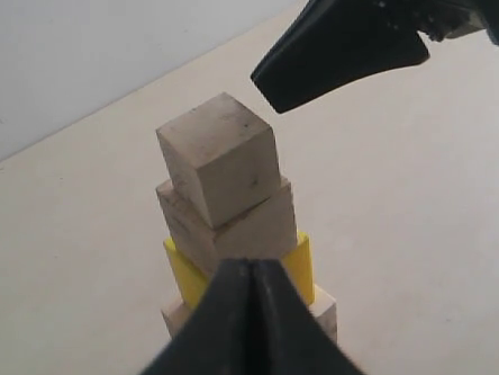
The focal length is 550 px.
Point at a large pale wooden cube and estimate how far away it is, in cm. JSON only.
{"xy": [218, 149], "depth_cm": 24.3}
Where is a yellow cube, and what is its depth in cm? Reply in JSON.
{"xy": [192, 282], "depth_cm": 31.0}
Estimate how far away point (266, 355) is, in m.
0.082
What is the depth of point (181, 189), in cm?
27.1
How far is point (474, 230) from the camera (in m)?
0.477
